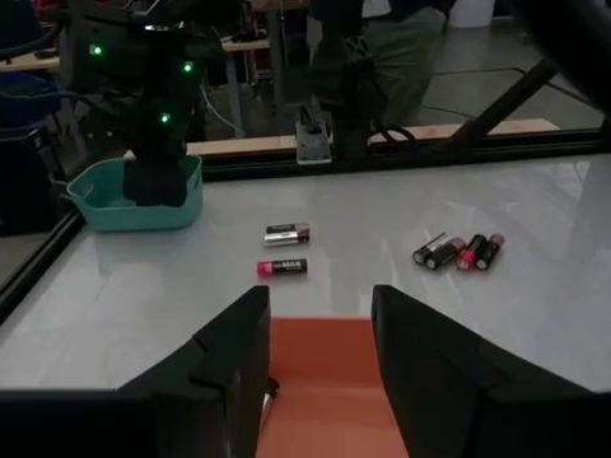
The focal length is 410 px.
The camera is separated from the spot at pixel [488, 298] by 36.1 centimeters.
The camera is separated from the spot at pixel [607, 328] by 32.7 centimeters.
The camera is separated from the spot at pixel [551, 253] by 40.9 centimeters.
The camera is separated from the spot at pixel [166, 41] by 34.9 centimeters.
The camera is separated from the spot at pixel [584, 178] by 53.4 centimeters.
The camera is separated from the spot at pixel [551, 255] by 40.7 centimeters.
